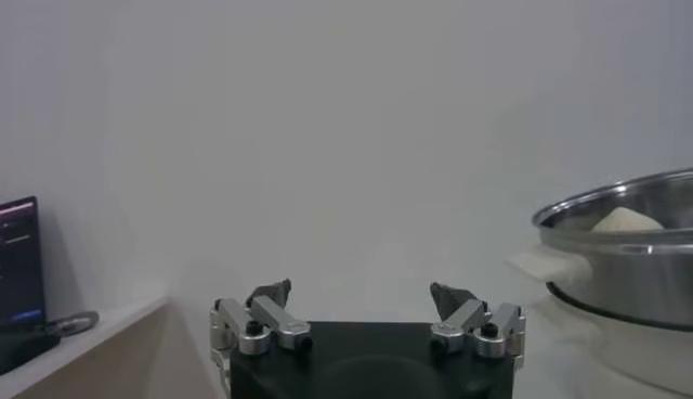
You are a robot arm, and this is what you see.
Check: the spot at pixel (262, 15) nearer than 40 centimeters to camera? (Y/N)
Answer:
N
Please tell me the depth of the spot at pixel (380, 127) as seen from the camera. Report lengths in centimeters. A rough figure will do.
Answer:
65
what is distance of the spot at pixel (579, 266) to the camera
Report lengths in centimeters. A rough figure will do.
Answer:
30
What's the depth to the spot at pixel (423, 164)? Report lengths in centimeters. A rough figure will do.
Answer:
65
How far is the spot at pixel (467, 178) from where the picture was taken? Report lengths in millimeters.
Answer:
653
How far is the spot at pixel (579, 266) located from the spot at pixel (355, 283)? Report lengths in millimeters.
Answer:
425
